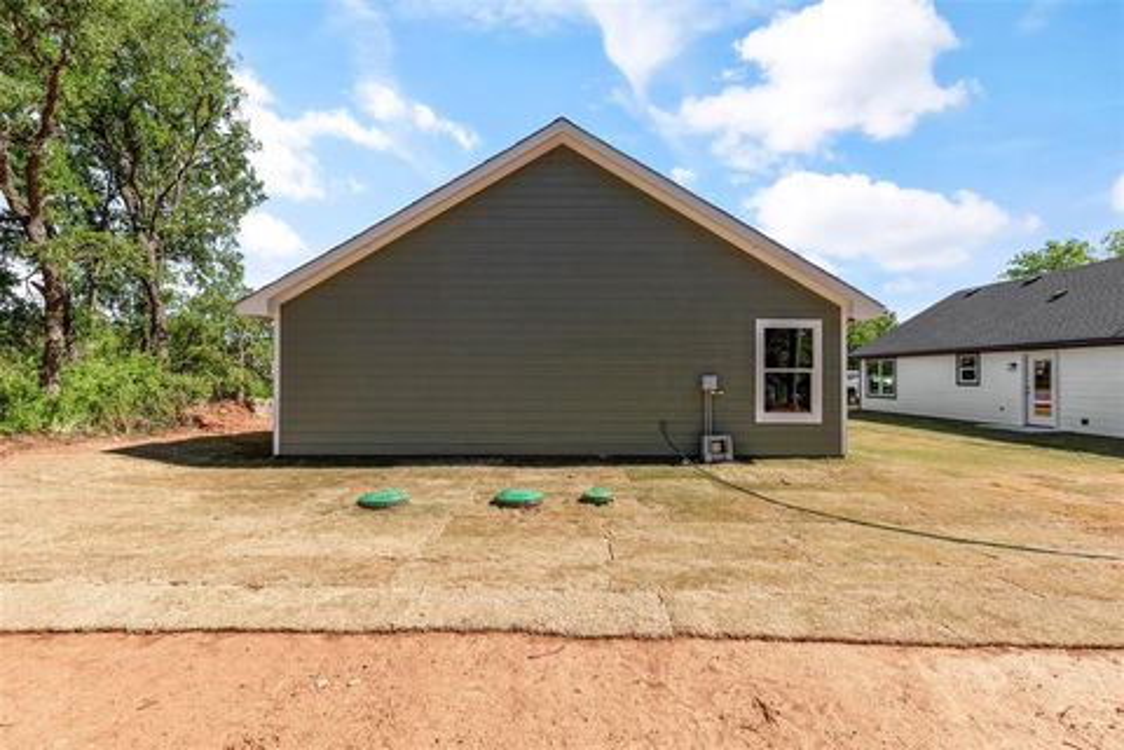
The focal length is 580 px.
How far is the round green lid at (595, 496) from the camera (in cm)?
648.2
